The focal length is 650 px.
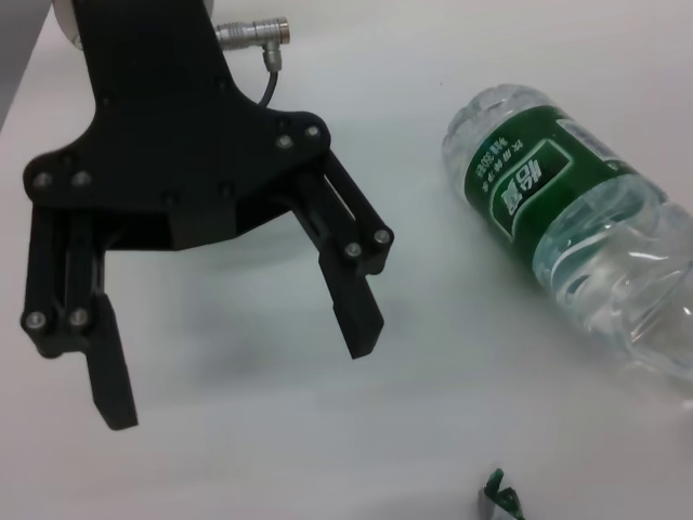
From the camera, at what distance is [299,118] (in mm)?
199

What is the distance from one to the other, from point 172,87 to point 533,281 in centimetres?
18.6

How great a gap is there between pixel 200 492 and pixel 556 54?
34.2cm

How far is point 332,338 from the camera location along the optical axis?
292mm

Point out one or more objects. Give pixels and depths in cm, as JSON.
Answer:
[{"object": "bottle", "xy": [574, 248], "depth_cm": 25.7}]

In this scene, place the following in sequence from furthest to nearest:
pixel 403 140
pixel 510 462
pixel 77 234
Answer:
pixel 403 140 > pixel 510 462 > pixel 77 234

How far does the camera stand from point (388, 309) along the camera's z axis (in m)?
0.301

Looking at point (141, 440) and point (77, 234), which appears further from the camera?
point (141, 440)

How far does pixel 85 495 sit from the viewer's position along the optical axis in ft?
0.826

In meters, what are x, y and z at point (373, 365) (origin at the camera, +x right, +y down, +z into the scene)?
(0.008, 0.044, 0.281)

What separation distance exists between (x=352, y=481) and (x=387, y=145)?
0.202m

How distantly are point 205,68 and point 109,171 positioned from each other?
4.3cm

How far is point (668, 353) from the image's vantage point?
0.246 m

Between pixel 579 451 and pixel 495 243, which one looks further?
pixel 495 243

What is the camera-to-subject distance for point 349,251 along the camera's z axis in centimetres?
19.2

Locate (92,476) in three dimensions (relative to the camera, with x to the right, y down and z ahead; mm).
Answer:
(-101, 83, 257)

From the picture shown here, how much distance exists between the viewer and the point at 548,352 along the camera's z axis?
27.9 cm

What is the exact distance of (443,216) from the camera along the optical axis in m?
0.338
